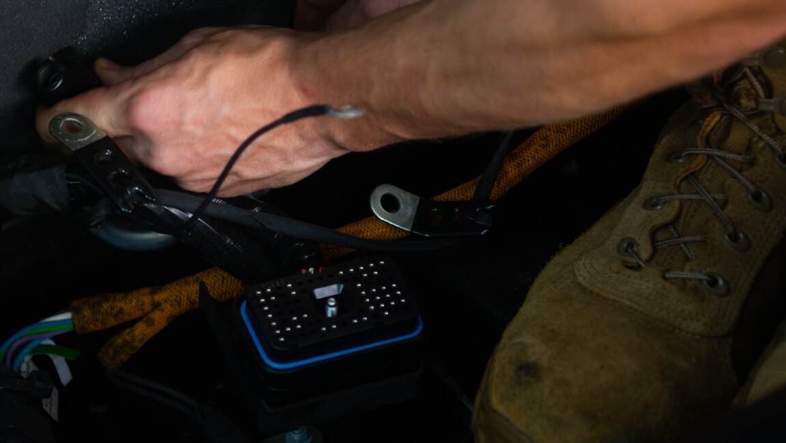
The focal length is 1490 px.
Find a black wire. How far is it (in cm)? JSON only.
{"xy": [309, 228], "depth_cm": 87.7}
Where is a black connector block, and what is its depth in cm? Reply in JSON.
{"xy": [322, 342], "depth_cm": 82.7}
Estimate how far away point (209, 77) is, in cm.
79.6
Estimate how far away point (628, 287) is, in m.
0.836
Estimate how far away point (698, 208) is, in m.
0.859
